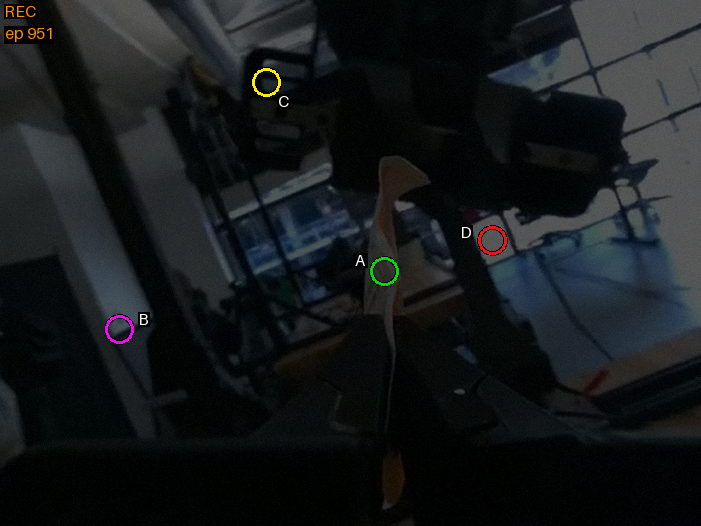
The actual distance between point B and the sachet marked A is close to 3.93 meters.
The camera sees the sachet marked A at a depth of 0.10 meters.
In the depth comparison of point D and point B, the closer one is point B.
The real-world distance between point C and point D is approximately 4.19 meters.
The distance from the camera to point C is 0.22 meters.
